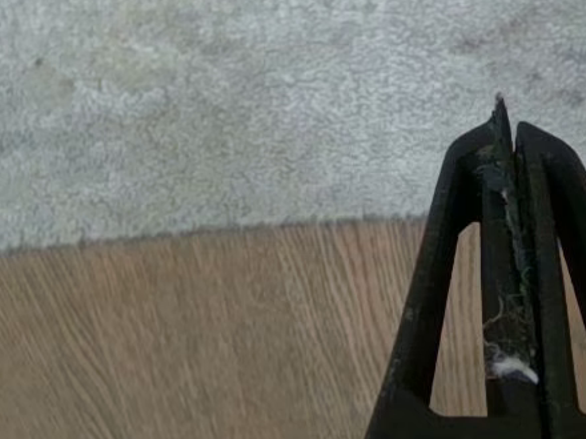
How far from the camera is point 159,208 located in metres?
0.511

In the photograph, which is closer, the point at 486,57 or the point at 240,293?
the point at 486,57

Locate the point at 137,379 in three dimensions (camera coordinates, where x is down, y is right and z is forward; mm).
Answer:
(104, -97, 583)

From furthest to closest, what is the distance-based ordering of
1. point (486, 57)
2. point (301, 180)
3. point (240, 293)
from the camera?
point (240, 293)
point (301, 180)
point (486, 57)

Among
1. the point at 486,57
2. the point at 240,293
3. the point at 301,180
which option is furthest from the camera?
the point at 240,293

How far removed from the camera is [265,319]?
1.785 ft

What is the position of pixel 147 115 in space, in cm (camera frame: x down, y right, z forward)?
(-5.7, -7.7, 48.7)

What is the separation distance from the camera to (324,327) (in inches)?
21.25

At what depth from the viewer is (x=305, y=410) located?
1.877 feet

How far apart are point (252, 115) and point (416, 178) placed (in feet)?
0.313

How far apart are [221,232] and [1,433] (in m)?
0.235

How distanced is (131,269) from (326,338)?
0.413 feet

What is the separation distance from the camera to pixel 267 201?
495 millimetres

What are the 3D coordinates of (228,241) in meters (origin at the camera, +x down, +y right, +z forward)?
(0.013, -0.036, 0.522)

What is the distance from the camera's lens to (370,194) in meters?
0.476

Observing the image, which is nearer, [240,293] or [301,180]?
[301,180]

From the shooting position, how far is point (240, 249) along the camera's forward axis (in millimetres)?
523

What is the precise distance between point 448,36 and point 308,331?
0.210 metres

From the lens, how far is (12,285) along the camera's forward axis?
566 millimetres

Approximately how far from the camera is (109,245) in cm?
53.7

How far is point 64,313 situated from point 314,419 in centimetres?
17.3

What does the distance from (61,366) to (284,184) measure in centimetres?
20.9
